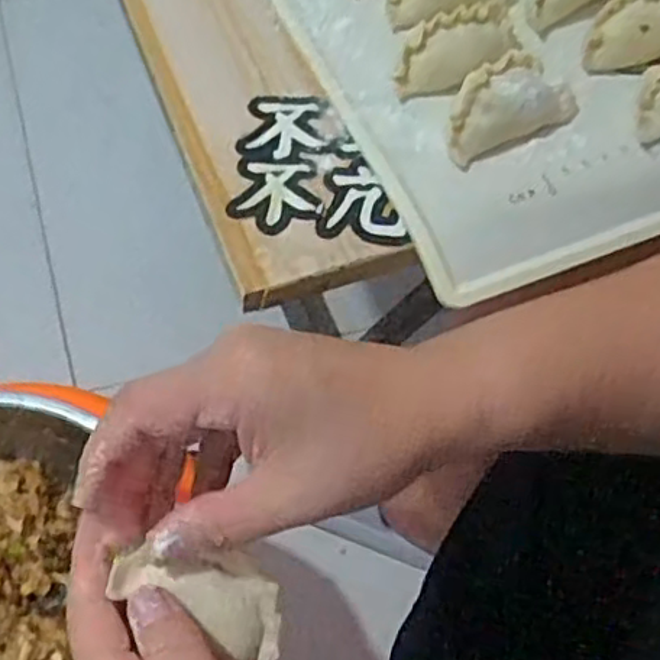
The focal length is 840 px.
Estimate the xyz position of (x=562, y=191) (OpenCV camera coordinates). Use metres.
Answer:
(0.092, -0.054, 0.364)

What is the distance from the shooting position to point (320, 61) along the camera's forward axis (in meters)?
0.386

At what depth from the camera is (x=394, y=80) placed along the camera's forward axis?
37.5 cm

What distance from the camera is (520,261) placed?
355 mm

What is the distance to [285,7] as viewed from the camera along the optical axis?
1.321ft

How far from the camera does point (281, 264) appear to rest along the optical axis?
334 millimetres

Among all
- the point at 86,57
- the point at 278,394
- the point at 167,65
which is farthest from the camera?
the point at 86,57

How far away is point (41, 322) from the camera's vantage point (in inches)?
38.23

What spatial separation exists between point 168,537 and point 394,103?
21.1 centimetres

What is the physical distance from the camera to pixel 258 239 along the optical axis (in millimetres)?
338

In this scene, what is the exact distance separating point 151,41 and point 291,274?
0.134m

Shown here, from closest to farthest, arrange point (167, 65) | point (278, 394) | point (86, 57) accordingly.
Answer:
point (278, 394), point (167, 65), point (86, 57)

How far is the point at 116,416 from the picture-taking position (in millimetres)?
267

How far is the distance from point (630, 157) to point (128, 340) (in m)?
0.607

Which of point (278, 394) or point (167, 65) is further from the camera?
point (167, 65)

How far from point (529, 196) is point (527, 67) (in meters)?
0.054

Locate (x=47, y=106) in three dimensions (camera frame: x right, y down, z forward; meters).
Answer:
(-0.350, -0.271, 1.022)

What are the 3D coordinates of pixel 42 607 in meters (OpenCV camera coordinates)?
(-0.167, 0.161, 0.456)

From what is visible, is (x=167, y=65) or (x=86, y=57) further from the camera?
(x=86, y=57)

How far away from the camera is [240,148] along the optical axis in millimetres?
363

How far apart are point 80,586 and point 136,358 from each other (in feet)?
2.001

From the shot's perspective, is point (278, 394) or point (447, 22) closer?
point (278, 394)

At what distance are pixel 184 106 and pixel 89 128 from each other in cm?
59.0
